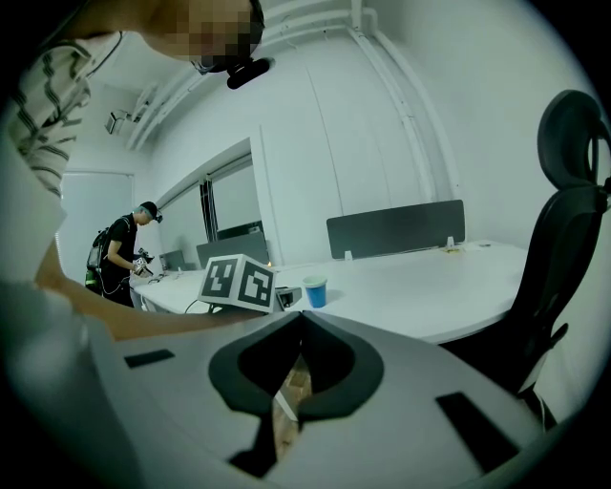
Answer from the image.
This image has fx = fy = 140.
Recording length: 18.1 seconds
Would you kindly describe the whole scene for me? This is a fisheye view of a white-walled office with a long white table, dark divider panels and a black office chair on the right. A person in a striped top leans in close on the left, while another person in dark clothes with a backpack stands further back. A blue cup and a white block with black square markers are on the table, and dark gripper jaws are at the bottom.
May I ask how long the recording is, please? 18.1 seconds
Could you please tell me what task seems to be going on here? Working with hand-held gripper equipment
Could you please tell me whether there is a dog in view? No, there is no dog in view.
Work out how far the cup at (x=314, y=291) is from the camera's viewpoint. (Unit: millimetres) 397 millimeters
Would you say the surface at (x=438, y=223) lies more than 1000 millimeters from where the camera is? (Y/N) N
